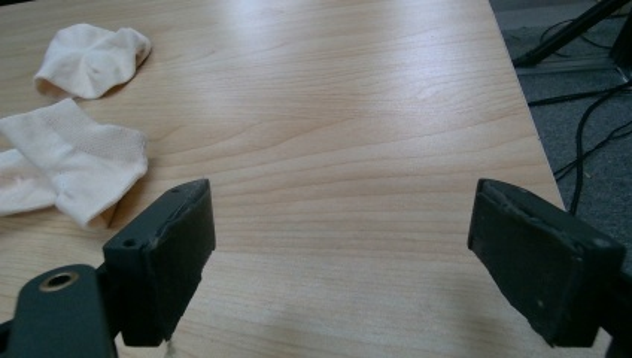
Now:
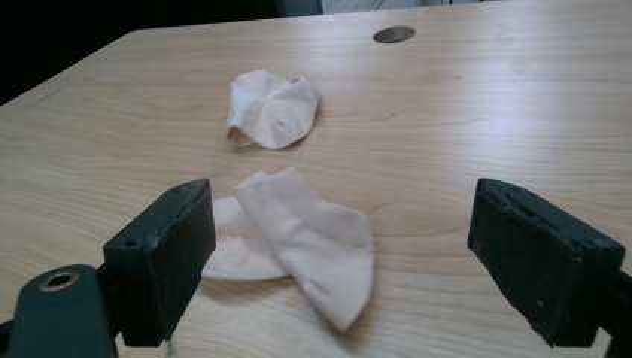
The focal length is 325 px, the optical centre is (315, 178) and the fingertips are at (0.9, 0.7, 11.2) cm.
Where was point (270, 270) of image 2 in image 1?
[51, 200]
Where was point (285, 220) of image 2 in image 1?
[58, 147]
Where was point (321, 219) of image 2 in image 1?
[93, 141]
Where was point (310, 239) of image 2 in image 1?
[82, 161]
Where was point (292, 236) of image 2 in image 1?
[64, 160]
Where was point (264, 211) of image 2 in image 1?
[32, 141]
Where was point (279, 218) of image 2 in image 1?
[52, 146]
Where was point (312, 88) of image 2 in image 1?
[131, 34]
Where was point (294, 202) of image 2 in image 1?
[67, 129]
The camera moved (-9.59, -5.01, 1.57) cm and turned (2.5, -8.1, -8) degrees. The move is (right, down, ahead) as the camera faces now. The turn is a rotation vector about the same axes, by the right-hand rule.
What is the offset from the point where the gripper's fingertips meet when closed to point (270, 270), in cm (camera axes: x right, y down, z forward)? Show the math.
Match in image 1: (51, 200)
Lens distortion: small
Without the rotation = (51, 200) rotated by (-2.5, 8.1, 8) degrees = (118, 181)
Shift in x = 118 - 270 = -152 px
Pixels from centre = 118 - 315 = -197 px
Depth = (focal length * move right - pixels from centre * move ahead) / shift = (325 * (-9.59) - (-197) * 1.57) / (-152) = (-3116.75 - (-309.29)) / (-152) = -2807.46 / (-152) = 18.5 cm
Right of the camera = (x - centre x) * depth / focal length = (270 - 315) * 18.5 / 325 = -2.6 cm
Down from the camera = (y - centre y) * depth / focal length = (270 - 178) * 18.5 / 325 = 5.2 cm
From the fingertips = (right, down, depth) - fingertips = (-2.6, 5.2, 18.5) - (0.9, 0.7, 11.2) = (-3.5, 4.5, 7.3) cm
Between the fingers? no
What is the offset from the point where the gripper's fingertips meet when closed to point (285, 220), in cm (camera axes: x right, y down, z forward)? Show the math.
Match in image 1: (58, 147)
Lens distortion: small
Without the rotation = (58, 147) rotated by (-2.5, 8.1, 8) degrees = (131, 134)
Shift in x = 131 - 285 = -154 px
Pixels from centre = 131 - 315 = -184 px
Depth = (focal length * move right - pixels from centre * move ahead) / shift = (325 * (-9.59) - (-184) * 1.57) / (-154) = (-3116.75 - (-288.88)) / (-154) = -2827.87 / (-154) = 18.4 cm
Right of the camera = (x - centre x) * depth / focal length = (285 - 315) * 18.4 / 325 = -1.7 cm
Down from the camera = (y - centre y) * depth / focal length = (220 - 178) * 18.4 / 325 = 2.4 cm
From the fingertips = (right, down, depth) - fingertips = (-1.7, 2.4, 18.4) - (0.9, 0.7, 11.2) = (-2.6, 1.7, 7.2) cm
Between the fingers? no
